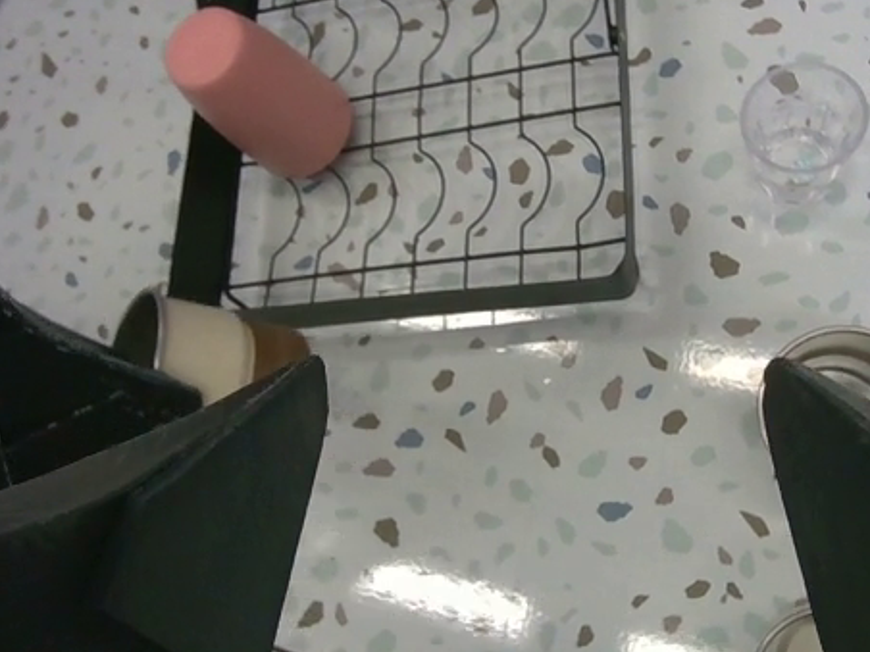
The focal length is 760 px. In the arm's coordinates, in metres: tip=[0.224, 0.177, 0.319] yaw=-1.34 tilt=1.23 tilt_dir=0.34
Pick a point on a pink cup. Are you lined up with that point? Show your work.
Pink cup: pixel (247, 81)
Going straight down, the gripper lands at: (698, 491)
Offset right in the picture ≈ -0.228 m
Offset up in the picture ≈ 0.221 m
Picture right, in the arm's axes = (cos(yaw), sin(yaw)) = (cos(-1.34), sin(-1.34)) = (0.229, -0.973)
Picture up, in the arm's axes = (-sin(yaw), cos(yaw)) = (0.973, 0.229)
Move = offset right × picture right + offset up × picture up = -0.228 × (0.229, -0.973) + 0.221 × (0.973, 0.229) = (0.163, 0.272) m
Goal = tip + move = (0.224, 0.177) + (0.163, 0.272) = (0.387, 0.449) m
Distance to move = √(0.163² + 0.272²) = 0.317 m
Lined up (within 0.02 m)? 0.317 ≥ 0.02, so no
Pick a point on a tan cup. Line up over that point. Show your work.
Tan cup: pixel (195, 343)
Going straight down, the gripper lands at: (698, 491)
Offset right in the picture ≈ -0.197 m
Offset up in the picture ≈ 0.053 m
Picture right, in the arm's axes = (cos(yaw), sin(yaw)) = (cos(-1.34), sin(-1.34)) = (0.229, -0.973)
Picture up, in the arm's axes = (-sin(yaw), cos(yaw)) = (0.973, 0.229)
Move = offset right × picture right + offset up × picture up = -0.197 × (0.229, -0.973) + 0.053 × (0.973, 0.229) = (0.006, 0.204) m
Goal = tip + move = (0.224, 0.177) + (0.006, 0.204) = (0.230, 0.381) m
Distance to move = √(0.006² + 0.204²) = 0.204 m
Already lined up (within 0.02 m)? 0.204 ≥ 0.02, so no
